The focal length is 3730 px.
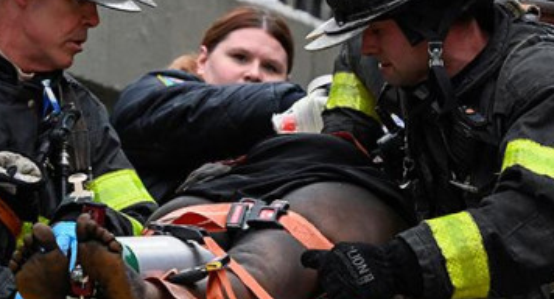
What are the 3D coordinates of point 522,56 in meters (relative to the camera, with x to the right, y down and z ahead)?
(0.60, -0.23, 9.12)

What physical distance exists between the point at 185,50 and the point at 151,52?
1.13 feet

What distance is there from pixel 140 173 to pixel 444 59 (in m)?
2.30

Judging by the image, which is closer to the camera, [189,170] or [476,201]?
[476,201]

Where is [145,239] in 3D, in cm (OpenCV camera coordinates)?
(-30, 20, 839)

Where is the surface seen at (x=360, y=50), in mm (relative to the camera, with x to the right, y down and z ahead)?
(229, -271, 10249)

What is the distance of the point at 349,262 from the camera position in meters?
8.32

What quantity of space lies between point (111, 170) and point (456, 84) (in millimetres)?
987

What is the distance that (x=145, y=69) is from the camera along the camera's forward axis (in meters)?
14.1

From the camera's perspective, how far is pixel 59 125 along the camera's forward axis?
937cm

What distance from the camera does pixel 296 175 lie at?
378 inches

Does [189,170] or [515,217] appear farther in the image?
[189,170]

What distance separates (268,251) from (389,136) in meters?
1.18

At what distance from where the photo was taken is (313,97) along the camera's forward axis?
1084 cm

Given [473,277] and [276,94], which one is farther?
[276,94]

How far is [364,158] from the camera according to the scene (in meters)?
9.98

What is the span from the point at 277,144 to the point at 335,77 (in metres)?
0.73

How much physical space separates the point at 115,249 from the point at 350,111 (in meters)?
2.80

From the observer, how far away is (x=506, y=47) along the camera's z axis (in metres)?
9.35

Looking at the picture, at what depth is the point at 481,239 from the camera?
27.9ft

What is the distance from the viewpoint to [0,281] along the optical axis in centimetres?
863
